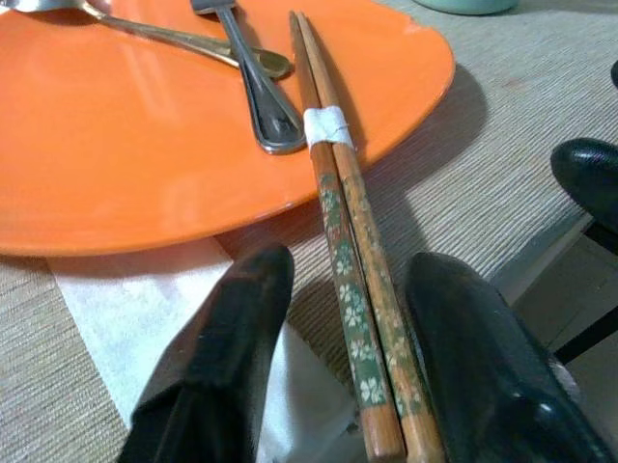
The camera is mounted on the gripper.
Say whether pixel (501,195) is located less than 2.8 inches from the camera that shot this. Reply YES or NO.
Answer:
NO.
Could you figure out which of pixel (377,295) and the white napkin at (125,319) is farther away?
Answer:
The white napkin at (125,319).
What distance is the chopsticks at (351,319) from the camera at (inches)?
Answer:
About 3.4 inches.
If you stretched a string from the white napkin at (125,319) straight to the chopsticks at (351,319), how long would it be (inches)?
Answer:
About 2.7 inches.
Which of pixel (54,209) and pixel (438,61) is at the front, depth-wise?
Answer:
Pixel (54,209).
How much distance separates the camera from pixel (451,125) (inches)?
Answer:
About 6.7 inches.
